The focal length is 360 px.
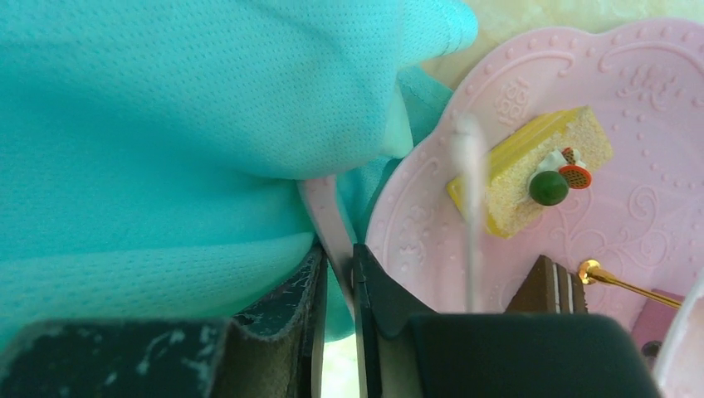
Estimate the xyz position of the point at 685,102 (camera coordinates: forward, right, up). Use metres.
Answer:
(0.196, 0.184, 0.055)

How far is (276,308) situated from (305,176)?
0.169 ft

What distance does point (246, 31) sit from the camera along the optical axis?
0.094 meters

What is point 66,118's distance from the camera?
90mm

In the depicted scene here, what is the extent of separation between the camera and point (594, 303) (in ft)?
0.670

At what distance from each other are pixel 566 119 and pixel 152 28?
16.1 cm

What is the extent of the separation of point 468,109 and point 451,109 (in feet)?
0.040

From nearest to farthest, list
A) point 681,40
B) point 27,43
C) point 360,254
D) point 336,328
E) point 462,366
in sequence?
point 462,366 → point 27,43 → point 360,254 → point 336,328 → point 681,40

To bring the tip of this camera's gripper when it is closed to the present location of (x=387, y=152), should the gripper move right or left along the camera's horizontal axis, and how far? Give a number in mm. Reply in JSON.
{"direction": "right", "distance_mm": 19}

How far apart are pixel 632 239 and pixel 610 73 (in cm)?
9.4

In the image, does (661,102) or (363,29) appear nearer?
(363,29)

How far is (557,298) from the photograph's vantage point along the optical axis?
0.183 m

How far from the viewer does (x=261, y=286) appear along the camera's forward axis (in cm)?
11.9

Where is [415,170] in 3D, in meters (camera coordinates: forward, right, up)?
(0.167, 0.029, 0.014)

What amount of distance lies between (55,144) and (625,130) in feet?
0.829

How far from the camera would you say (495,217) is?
15.3 cm

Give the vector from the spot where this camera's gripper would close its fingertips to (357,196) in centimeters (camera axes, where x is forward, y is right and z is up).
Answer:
(1.3, 0.6, 2.2)

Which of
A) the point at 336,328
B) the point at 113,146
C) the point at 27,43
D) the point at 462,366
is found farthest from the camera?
the point at 336,328

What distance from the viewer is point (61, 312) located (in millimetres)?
84

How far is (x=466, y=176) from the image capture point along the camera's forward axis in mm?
179

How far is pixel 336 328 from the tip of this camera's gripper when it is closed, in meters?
0.036

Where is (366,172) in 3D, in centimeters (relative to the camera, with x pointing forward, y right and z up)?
(15.9, 0.6, 1.3)

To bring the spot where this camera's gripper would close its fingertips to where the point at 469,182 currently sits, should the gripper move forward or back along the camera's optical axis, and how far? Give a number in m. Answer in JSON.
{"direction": "forward", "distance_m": 0.028}

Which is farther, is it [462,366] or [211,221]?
[211,221]

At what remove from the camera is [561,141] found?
155 millimetres

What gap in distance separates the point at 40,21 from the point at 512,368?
0.351ft

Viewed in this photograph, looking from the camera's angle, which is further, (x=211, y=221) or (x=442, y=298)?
(x=442, y=298)
